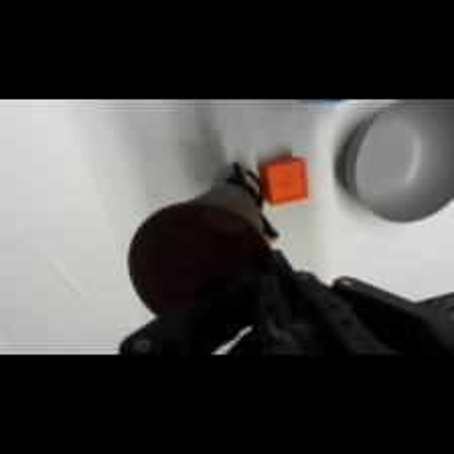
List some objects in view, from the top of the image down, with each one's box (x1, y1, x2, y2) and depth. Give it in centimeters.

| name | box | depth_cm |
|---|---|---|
| gray bowl | [347, 99, 454, 223] | 38.6 |
| orange cube | [259, 158, 310, 207] | 33.7 |

